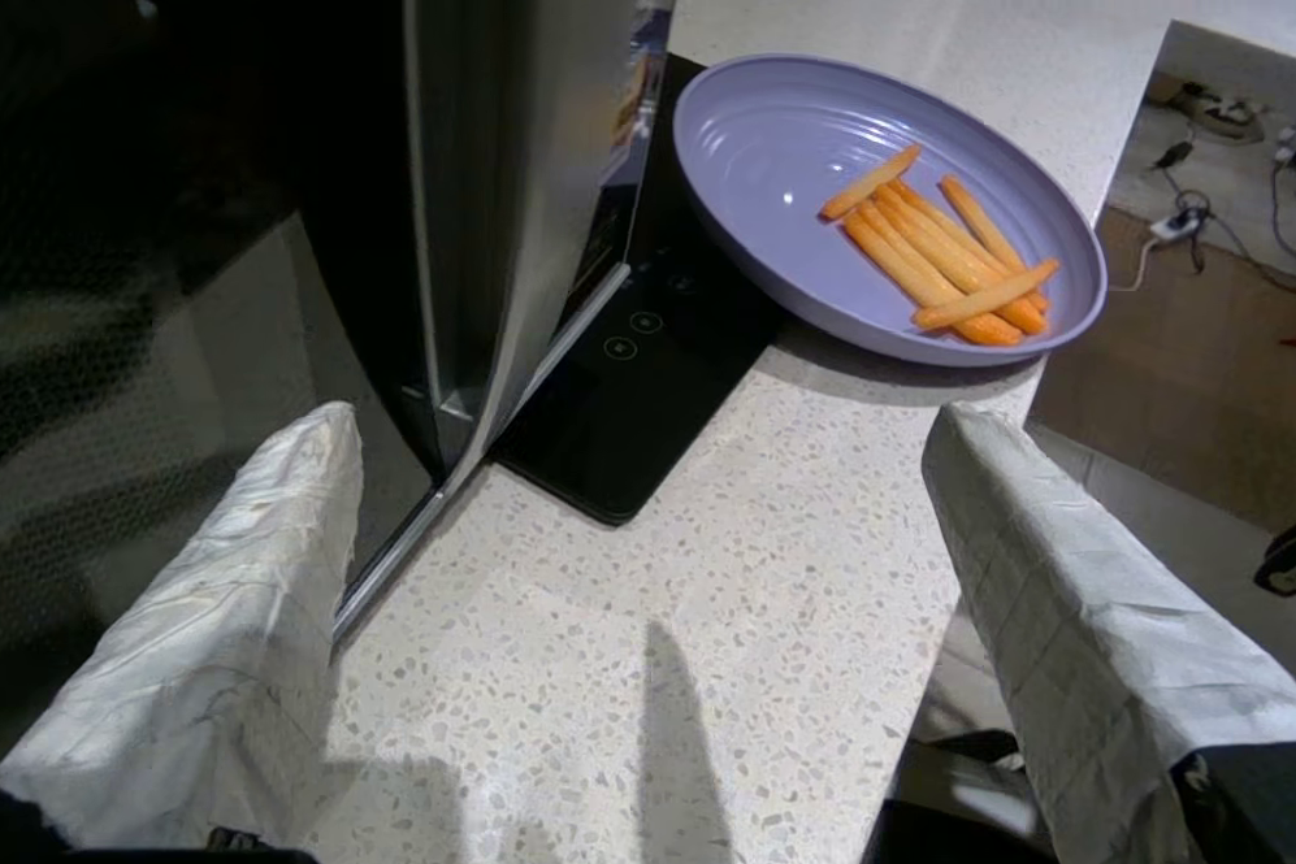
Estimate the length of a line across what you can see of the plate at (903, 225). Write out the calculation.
Real size ≈ 19.3 cm
Edges: (675, 111), (1093, 320)
Size in pixels = √((1093 − 675)² + (320 − 111)²) = 467 px
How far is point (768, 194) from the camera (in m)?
0.379
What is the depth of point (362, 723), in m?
0.221
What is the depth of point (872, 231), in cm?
36.9
